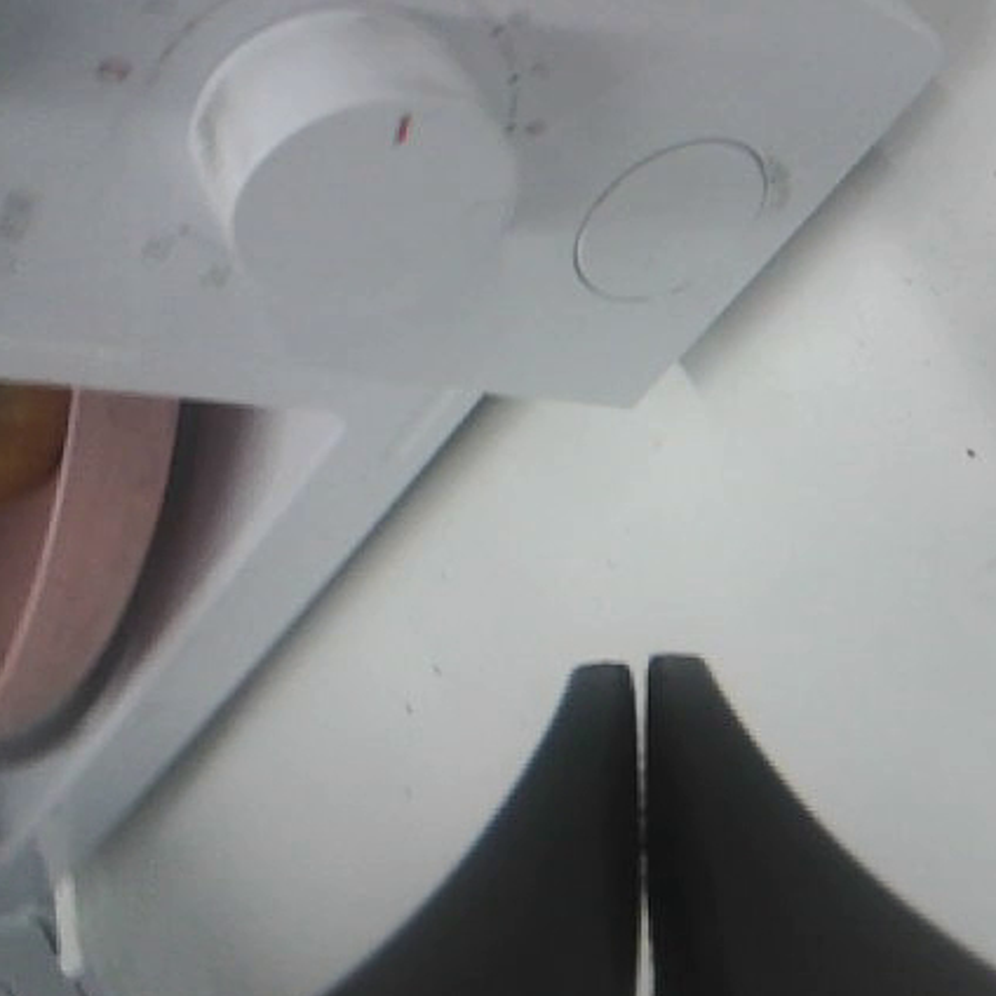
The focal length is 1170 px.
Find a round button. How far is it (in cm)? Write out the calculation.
Position in the image: (668, 221)
Edges: (588, 283), (755, 158)
Size in the image = sqrt((755 - 588)^2 + (283 - 158)^2) = 209 px
Real size: about 3.2 cm
Distance = focal length * real size / size in the image = 1170 * 3.2 / 209 = 17.9 cm
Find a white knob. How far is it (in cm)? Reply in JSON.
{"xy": [355, 153], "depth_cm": 13.0}
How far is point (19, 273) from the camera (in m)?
0.148
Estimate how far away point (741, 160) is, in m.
0.176
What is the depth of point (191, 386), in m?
0.177
